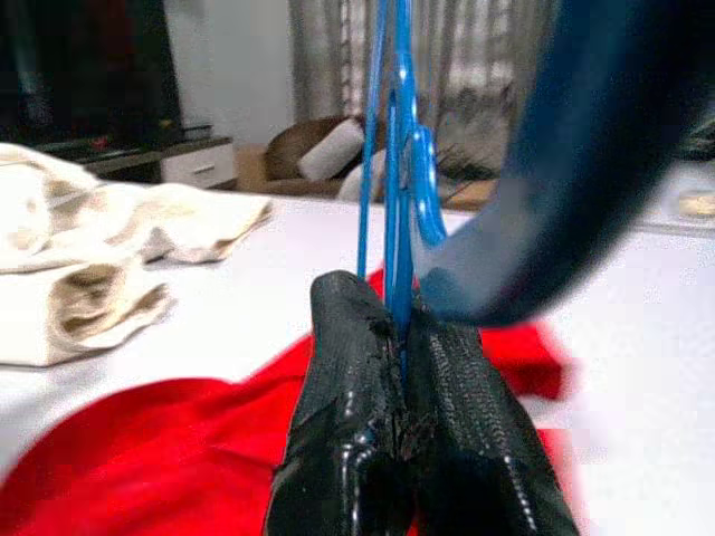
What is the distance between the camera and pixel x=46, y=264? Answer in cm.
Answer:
50.8 cm.
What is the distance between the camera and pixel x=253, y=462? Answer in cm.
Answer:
23.1 cm.
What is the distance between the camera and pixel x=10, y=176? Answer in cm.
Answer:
54.6 cm.
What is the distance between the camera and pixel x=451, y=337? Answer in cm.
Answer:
7.1 cm.
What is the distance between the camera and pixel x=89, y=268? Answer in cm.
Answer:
44.1 cm.
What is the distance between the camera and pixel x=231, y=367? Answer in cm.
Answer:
37.3 cm.
